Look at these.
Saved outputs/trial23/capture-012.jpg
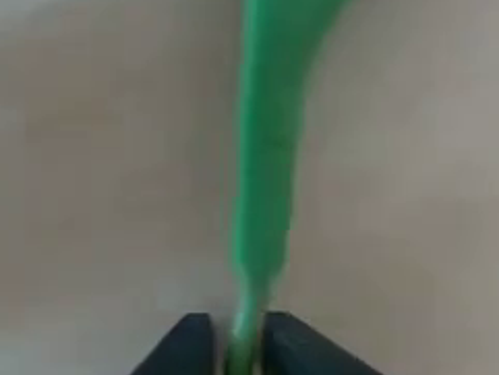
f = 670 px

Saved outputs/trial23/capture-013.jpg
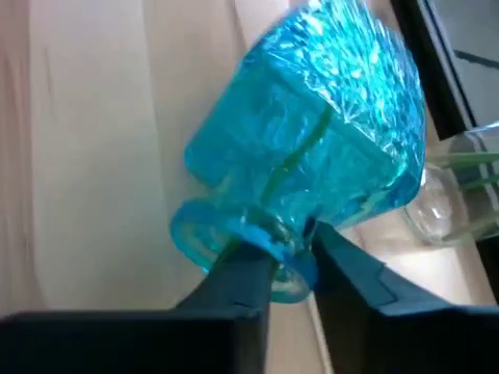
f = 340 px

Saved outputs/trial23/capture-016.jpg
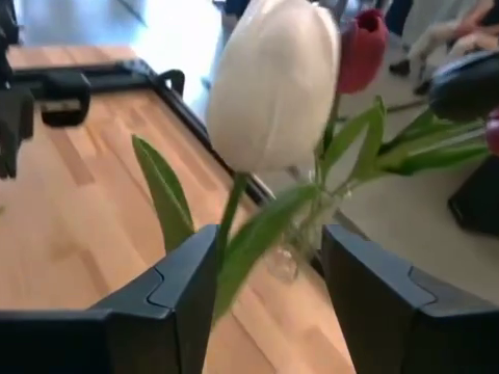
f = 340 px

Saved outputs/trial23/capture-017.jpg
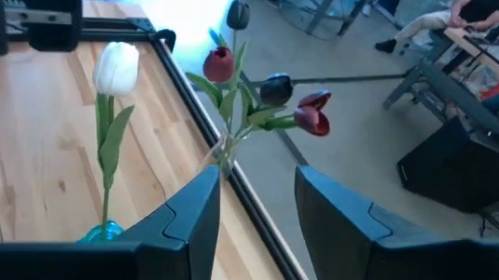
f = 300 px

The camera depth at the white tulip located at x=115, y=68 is twenty-four centimetres.
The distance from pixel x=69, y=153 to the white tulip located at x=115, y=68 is thirty-four centimetres.
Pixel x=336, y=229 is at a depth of eight centimetres.
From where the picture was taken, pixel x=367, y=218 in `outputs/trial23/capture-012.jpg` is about twelve centimetres away.
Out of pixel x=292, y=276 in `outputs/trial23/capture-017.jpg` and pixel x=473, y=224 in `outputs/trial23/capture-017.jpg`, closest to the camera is pixel x=292, y=276 in `outputs/trial23/capture-017.jpg`.
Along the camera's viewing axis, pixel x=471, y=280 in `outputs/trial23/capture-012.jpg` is twelve centimetres out.
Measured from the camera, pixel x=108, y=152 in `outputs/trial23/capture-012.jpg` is eleven centimetres away.
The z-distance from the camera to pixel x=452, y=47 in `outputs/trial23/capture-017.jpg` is two hundred forty-seven centimetres.
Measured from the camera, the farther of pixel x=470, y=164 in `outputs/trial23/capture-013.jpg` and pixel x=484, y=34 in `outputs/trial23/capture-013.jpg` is pixel x=484, y=34 in `outputs/trial23/capture-013.jpg`.
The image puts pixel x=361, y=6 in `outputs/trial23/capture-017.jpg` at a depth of three hundred forty-one centimetres.
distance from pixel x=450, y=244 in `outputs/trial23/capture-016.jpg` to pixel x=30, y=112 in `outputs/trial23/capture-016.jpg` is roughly two hundred twelve centimetres
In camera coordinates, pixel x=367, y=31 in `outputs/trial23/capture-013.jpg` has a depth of eleven centimetres.
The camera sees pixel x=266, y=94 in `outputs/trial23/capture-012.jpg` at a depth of eleven centimetres.
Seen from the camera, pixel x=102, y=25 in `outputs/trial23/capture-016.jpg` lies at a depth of two hundred sixty-three centimetres.
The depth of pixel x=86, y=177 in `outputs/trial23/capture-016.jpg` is forty-five centimetres.
